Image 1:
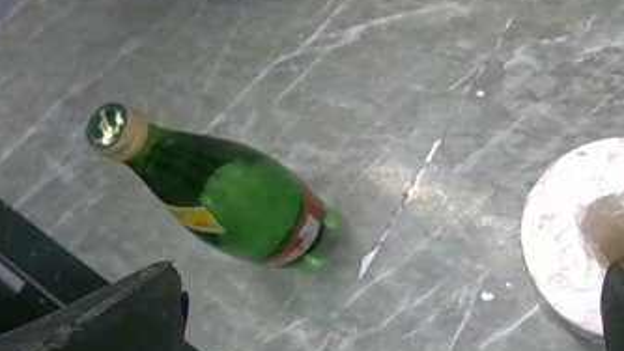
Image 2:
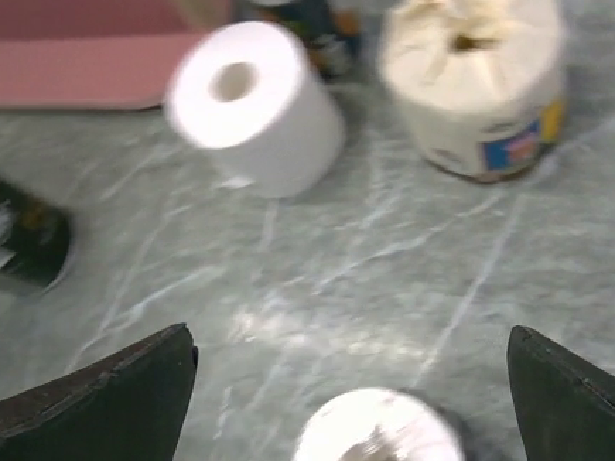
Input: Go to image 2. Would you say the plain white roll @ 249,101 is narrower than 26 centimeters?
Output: Yes.
